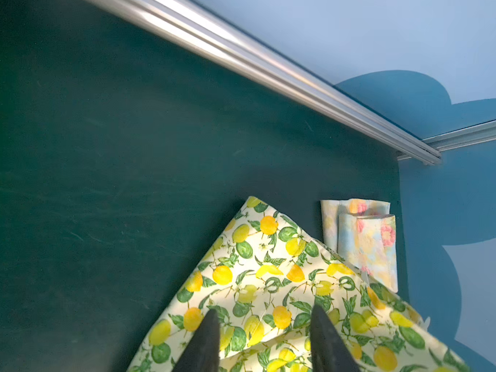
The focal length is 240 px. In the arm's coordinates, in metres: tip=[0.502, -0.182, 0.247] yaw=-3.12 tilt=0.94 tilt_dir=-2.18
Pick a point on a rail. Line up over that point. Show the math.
Rail: at (185, 31)
Going straight down, the gripper lands at: (138, 251)
Gap right in the image ≈ 0.007 m
Gap up in the image ≈ 0.215 m
Image right, in the arm's axes = (cos(yaw), sin(yaw)) = (cos(-3.12), sin(-3.12)) = (-1.000, -0.022)
Image up, in the arm's axes = (-sin(yaw), cos(yaw)) = (0.022, -1.000)
Move = gap right × image right + gap up × image up = 0.007 × (-1.000, -0.022) + 0.215 × (0.022, -1.000) = (-0.002, -0.215) m
Target = tip + move = (0.502, -0.182) + (-0.002, -0.215) = (0.500, -0.397) m
Distance to move = √((-0.002)² + (-0.215)²) = 0.215 m
Lined up to begin with (within 0.02 m)? 0.215 ≥ 0.02, so no
